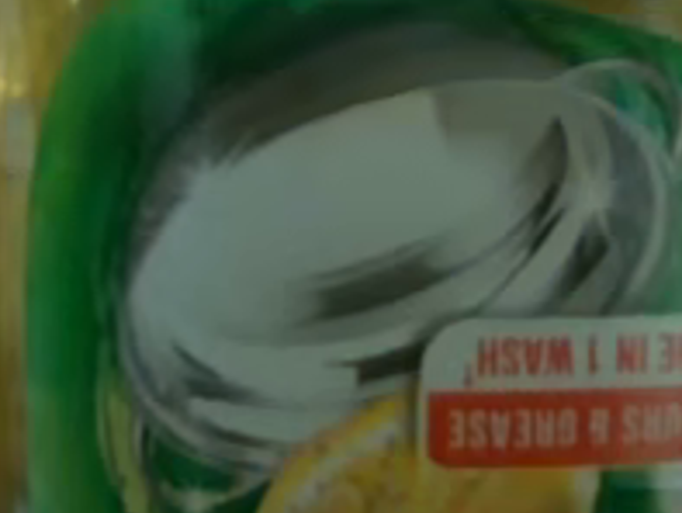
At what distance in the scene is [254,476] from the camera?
0.067m

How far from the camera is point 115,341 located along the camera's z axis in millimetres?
70

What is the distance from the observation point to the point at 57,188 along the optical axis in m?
0.072

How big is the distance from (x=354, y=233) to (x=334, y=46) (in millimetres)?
12

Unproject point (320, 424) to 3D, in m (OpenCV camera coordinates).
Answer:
(-0.001, 0.010, 0.066)

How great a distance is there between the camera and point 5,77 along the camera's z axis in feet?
0.312

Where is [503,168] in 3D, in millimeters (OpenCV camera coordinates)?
(10, -5, 66)

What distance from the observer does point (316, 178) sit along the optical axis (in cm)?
6.7

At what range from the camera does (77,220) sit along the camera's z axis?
7.2 cm

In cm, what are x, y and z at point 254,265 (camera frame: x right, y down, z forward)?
(-0.5, 0.0, 6.8)

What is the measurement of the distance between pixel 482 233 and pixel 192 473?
0.072 ft

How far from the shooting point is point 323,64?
0.068 meters

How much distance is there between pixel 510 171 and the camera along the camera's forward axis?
66 millimetres

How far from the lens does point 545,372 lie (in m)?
0.064
